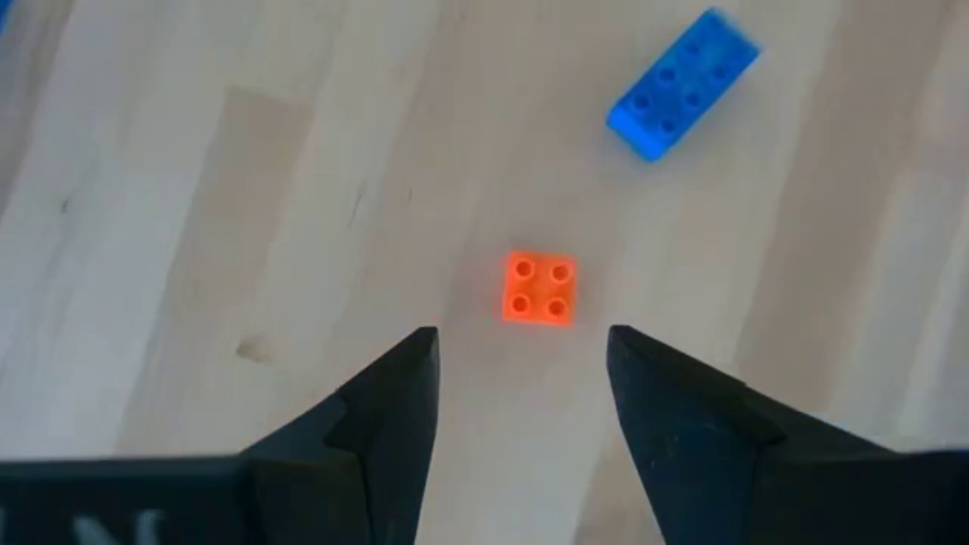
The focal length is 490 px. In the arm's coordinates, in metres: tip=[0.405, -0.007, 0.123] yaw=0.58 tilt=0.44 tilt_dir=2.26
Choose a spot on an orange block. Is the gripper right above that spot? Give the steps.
Orange block: at (539, 273)
Spot straight below the gripper: (519, 330)
Offset right in the picture ≈ 0.009 m
Offset up in the picture ≈ 0.026 m
Picture right, in the arm's axes = (cos(yaw), sin(yaw)) = (cos(0.58), sin(0.58)) = (0.836, 0.548)
Picture up, in the arm's axes = (-sin(yaw), cos(yaw)) = (-0.548, 0.836)
Move = offset right × picture right + offset up × picture up = 0.009 × (0.836, 0.548) + 0.026 × (-0.548, 0.836) = (-0.007, 0.027) m
New position = tip + move = (0.405, -0.007) + (-0.007, 0.027) = (0.398, 0.020) m
Distance to move = √((-0.007)² + 0.027²) = 0.028 m
Lined up (within 0.02 m)? 0.028 ≥ 0.02, so no
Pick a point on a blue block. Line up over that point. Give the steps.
Blue block: at (701, 65)
Spot straight below the gripper: (519, 330)
Offset right in the picture ≈ 0.083 m
Offset up in the picture ≈ 0.120 m
Picture right, in the arm's axes = (cos(yaw), sin(yaw)) = (cos(0.58), sin(0.58)) = (0.836, 0.548)
Picture up, in the arm's axes = (-sin(yaw), cos(yaw)) = (-0.548, 0.836)
Move = offset right × picture right + offset up × picture up = 0.083 × (0.836, 0.548) + 0.120 × (-0.548, 0.836) = (0.004, 0.146) m
New position = tip + move = (0.405, -0.007) + (0.004, 0.146) = (0.409, 0.139) m
Distance to move = √(0.004² + 0.146²) = 0.146 m
Lined up already (within 0.02 m)? 0.146 ≥ 0.02, so no
